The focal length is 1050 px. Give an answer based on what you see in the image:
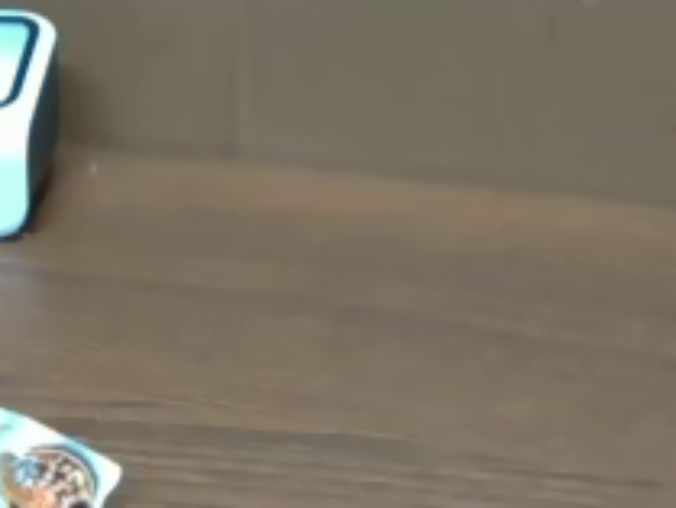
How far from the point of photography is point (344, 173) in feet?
2.080

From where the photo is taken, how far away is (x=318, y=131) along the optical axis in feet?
2.052

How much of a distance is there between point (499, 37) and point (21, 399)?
1.064 feet

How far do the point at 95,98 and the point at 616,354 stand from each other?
352mm

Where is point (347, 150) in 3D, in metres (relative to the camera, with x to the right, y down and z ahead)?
(0.004, -0.061, 0.628)

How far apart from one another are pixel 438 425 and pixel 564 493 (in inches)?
2.24

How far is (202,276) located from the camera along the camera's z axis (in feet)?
1.682

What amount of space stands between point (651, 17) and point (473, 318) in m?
0.196

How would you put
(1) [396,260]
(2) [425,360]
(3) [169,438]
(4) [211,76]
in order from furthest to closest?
(4) [211,76], (1) [396,260], (2) [425,360], (3) [169,438]

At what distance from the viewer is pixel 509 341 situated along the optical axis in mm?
475

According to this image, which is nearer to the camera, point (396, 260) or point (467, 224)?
point (396, 260)

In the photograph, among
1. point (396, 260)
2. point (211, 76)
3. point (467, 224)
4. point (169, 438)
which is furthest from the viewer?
point (211, 76)

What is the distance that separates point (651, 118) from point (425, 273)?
16.2 cm

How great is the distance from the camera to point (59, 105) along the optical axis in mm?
649

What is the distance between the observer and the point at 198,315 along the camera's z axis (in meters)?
0.481

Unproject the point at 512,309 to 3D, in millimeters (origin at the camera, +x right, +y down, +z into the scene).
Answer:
(81, 26, 502)

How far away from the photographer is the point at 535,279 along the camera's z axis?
0.526 metres

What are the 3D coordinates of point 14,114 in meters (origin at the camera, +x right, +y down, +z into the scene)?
(-0.163, -0.070, 0.518)

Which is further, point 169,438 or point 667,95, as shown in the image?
point 667,95

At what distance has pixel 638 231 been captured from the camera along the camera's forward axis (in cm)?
57.9

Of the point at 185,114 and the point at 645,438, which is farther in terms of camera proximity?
the point at 185,114

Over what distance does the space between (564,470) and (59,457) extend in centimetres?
18.5

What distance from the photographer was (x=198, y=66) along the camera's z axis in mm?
621
